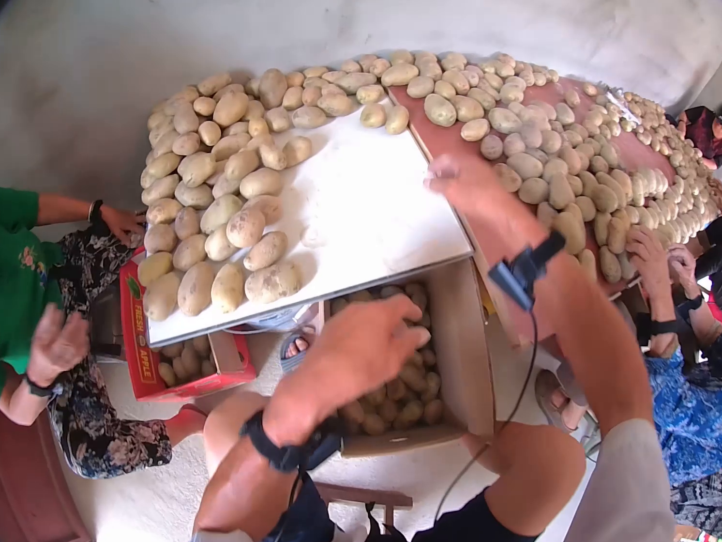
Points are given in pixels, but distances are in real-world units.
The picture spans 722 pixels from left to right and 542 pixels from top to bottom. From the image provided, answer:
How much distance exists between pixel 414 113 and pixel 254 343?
0.720m

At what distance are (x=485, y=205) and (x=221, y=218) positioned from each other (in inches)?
15.85

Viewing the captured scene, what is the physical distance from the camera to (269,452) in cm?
21.3

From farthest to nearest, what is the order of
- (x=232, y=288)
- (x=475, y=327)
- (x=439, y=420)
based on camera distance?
(x=439, y=420) > (x=475, y=327) > (x=232, y=288)

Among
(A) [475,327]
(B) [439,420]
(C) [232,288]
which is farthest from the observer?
(B) [439,420]

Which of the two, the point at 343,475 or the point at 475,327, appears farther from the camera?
the point at 343,475

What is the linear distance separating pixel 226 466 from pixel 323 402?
128 mm

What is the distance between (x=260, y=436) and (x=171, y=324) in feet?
1.020

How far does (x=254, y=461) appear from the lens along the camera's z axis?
21.0 centimetres

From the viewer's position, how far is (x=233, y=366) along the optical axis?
2.155 ft

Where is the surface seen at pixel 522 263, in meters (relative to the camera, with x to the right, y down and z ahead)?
(0.175, -0.009, 0.288)

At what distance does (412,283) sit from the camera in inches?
30.64

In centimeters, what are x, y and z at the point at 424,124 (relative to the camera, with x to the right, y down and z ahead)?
(13.3, -31.4, 57.3)

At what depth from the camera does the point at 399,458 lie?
70.6 cm

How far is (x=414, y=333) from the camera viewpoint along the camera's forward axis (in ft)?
0.973

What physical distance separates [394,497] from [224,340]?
2.005 ft

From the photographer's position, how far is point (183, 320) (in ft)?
1.363

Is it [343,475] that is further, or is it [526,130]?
[343,475]

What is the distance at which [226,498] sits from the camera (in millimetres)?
198

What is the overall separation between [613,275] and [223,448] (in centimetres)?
71.2

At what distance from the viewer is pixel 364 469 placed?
680 millimetres

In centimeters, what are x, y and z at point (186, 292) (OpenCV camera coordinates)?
(-27.1, 3.3, 40.3)
